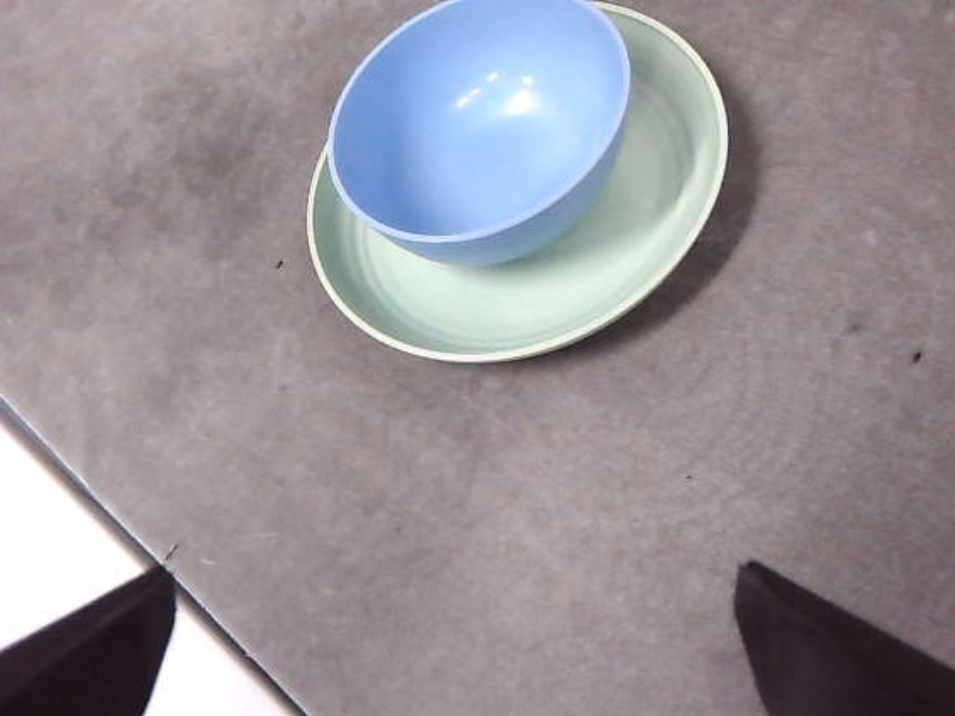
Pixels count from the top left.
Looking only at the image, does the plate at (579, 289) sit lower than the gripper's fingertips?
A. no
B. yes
A
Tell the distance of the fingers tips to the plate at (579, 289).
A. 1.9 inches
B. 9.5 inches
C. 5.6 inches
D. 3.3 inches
B
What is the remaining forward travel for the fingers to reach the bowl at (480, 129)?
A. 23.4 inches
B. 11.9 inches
B
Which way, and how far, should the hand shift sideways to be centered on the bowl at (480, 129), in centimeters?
1.3 centimeters to the right.
